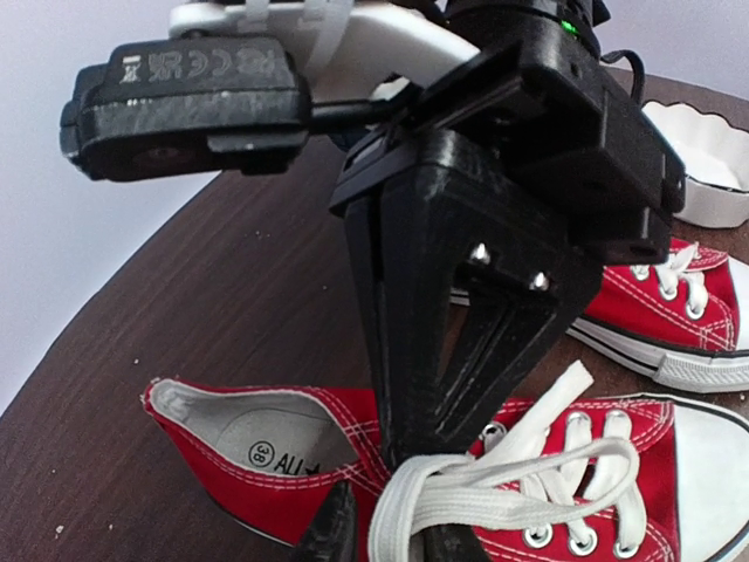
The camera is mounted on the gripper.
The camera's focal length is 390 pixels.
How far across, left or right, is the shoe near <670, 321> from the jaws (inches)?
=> Probably 4.9 in to the right.
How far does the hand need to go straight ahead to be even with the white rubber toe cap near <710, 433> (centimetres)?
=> That'd be 1.2 cm.
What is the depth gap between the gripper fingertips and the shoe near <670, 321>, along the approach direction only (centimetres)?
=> That'd be 6.3 cm.
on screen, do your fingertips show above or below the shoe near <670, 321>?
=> The fingertips appear below the shoe near <670, 321> in the camera image.
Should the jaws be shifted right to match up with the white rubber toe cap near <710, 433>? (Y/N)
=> Y
